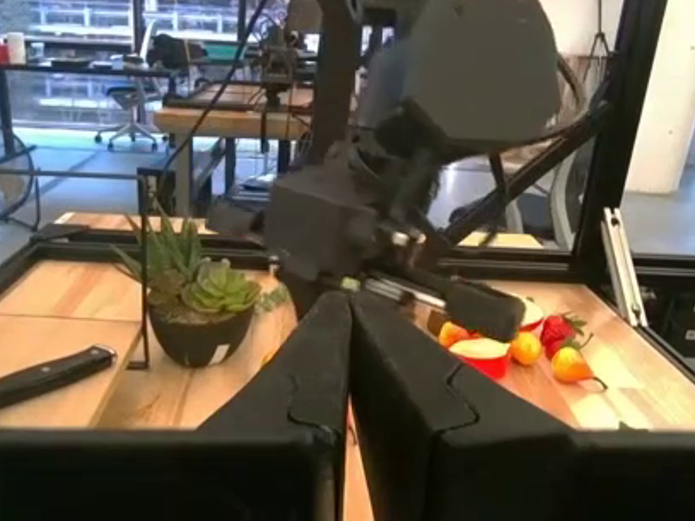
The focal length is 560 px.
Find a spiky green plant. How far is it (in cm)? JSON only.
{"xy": [200, 291], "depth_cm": 50.5}
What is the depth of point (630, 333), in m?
0.612
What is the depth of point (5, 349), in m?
0.443
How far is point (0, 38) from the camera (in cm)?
357.4
